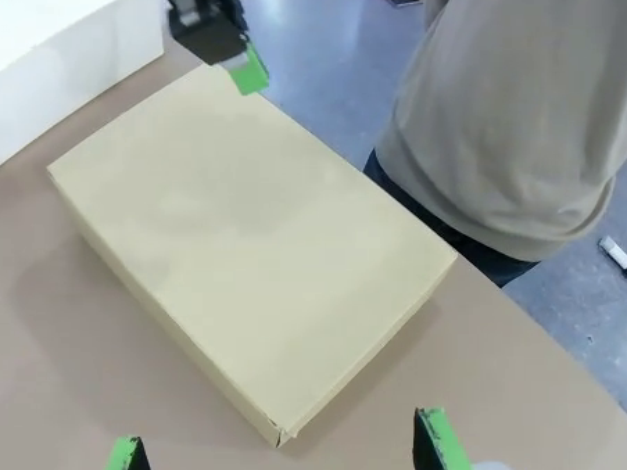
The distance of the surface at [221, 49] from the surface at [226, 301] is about 0.200 m.
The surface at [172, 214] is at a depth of 0.428 m.
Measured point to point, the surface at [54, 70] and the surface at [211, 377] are 0.431 m apart.
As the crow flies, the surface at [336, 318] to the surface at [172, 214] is 0.168 m.
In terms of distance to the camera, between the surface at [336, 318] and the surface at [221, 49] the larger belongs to the surface at [336, 318].
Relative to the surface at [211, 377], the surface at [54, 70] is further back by 0.117 m.
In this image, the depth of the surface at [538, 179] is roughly 0.582 m.
